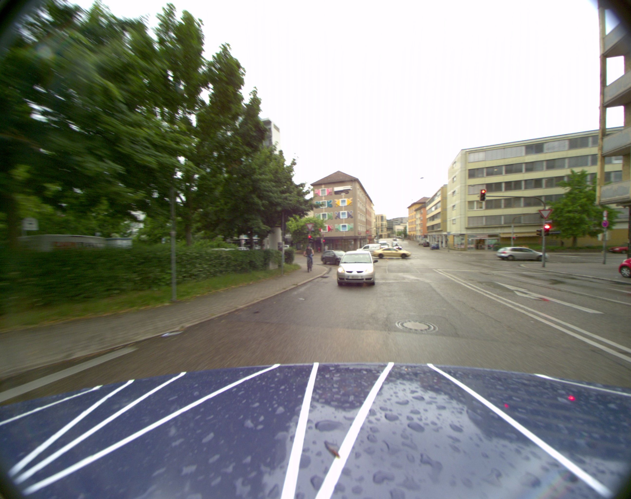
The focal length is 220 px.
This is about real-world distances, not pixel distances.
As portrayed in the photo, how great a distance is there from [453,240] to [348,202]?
81.7 feet

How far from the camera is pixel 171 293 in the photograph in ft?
20.9

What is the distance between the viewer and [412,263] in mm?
21673

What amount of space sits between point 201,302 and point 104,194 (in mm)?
3889

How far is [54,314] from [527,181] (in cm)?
5669

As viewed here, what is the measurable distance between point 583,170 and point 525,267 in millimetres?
29778

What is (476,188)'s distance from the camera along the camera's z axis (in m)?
41.5

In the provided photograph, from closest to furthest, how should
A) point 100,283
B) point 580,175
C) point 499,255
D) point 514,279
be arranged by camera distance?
point 100,283, point 514,279, point 499,255, point 580,175

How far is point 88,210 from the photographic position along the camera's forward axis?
7492 mm

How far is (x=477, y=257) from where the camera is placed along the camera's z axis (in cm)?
2811

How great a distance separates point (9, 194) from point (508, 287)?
14310mm

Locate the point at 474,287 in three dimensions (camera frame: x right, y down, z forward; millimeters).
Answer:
(6582, 1476, 9272)

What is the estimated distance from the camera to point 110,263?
615cm

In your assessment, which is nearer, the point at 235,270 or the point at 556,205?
the point at 235,270

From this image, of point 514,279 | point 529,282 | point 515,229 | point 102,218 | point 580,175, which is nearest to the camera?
point 102,218

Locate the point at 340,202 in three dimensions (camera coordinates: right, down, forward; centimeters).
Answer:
(531, -1102, 4963)

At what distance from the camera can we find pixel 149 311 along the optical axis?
19.7ft

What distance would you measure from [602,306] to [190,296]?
12528 millimetres

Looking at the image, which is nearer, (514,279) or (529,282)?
(529,282)

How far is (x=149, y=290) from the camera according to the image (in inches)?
291

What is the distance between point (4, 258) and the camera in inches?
183

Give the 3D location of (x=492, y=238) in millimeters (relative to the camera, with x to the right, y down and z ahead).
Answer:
(33193, -2509, 41883)

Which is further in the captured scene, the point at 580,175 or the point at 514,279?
the point at 580,175
